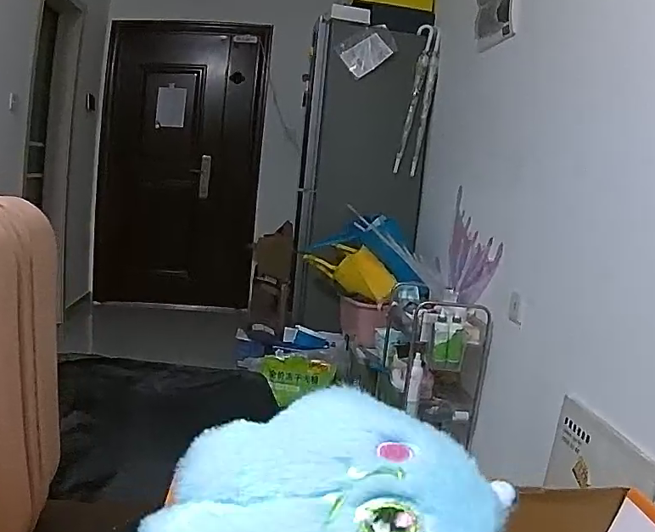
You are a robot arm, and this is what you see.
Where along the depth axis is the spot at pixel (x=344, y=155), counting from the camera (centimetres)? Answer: 291.9 centimetres from the camera.
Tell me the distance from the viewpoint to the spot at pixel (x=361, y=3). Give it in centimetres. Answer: Approximately 297.6 centimetres.
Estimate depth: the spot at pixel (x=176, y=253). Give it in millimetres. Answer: Its depth is about 4665 millimetres.
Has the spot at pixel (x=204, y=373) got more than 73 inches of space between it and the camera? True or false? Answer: False
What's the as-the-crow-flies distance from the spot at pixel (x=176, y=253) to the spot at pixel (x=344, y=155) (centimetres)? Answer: About 215.9 centimetres apart.
